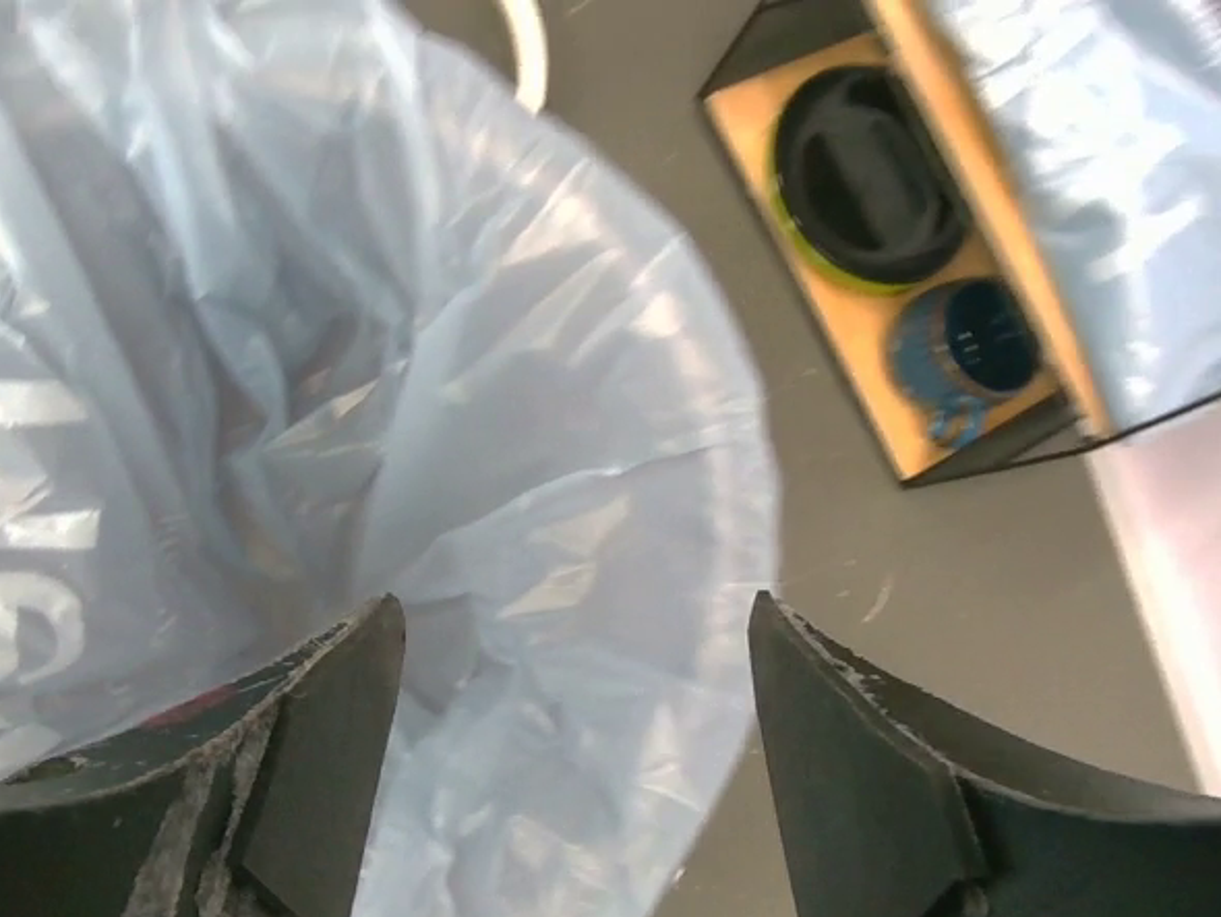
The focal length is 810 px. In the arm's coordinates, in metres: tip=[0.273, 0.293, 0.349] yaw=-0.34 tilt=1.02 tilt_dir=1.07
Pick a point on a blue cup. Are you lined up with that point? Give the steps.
Blue cup: at (961, 342)
Spot straight below the gripper: (435, 606)
Error right in the picture ≈ 0.308 m
Error up in the picture ≈ 0.162 m
Picture right, in the arm's axes = (cos(yaw), sin(yaw)) = (cos(-0.34), sin(-0.34)) = (0.943, -0.333)
Picture up, in the arm's axes = (-sin(yaw), cos(yaw)) = (0.333, 0.943)
Move = error right * picture right + error up * picture up = 0.308 * (0.943, -0.333) + 0.162 * (0.333, 0.943) = (0.344, 0.050) m
New position = tip + move = (0.273, 0.293) + (0.344, 0.050) = (0.617, 0.343) m
Length of the move = sqrt(0.344^2 + 0.050^2) = 0.348 m
Lined up (within 0.02 m)? 0.348 >= 0.02, so no
